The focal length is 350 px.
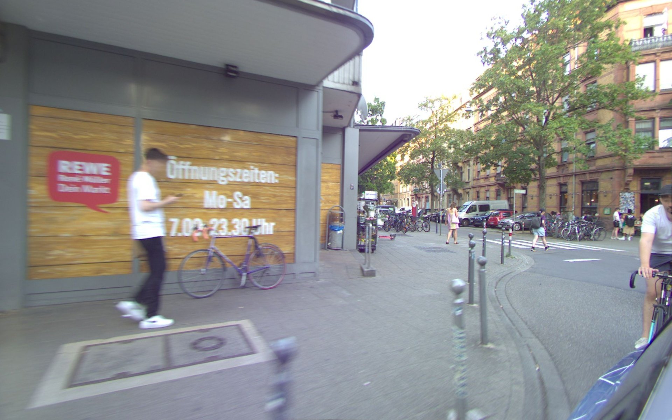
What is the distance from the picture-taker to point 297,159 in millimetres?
6046

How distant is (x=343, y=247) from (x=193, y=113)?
17.9 feet

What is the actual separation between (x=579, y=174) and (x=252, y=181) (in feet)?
101

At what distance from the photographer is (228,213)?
555 cm

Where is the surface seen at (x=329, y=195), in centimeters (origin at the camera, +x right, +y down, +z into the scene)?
(-5, -28, 972)

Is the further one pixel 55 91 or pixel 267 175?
pixel 267 175

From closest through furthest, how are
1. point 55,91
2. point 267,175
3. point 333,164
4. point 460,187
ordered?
point 55,91 < point 267,175 < point 333,164 < point 460,187

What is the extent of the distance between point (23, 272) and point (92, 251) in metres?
0.73

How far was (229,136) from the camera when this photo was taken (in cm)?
555

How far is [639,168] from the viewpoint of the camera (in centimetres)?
2363

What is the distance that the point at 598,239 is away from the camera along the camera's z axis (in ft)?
59.6

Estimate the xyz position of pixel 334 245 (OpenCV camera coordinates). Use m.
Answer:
(0.08, 1.04, 9.37)

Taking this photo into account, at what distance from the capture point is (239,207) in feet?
18.4

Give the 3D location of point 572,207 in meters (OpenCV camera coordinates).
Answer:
(19.86, 0.11, 28.61)

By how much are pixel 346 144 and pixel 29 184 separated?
7.00m

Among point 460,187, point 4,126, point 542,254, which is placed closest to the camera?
point 4,126

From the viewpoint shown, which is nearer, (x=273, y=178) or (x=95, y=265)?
(x=95, y=265)

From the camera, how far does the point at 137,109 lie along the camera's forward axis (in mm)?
4915

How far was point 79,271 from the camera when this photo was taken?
4.63m

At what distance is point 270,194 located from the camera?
587 cm

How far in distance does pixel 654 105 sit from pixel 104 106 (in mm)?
30006

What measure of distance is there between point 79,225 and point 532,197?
37.3 meters

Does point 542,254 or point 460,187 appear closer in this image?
point 542,254
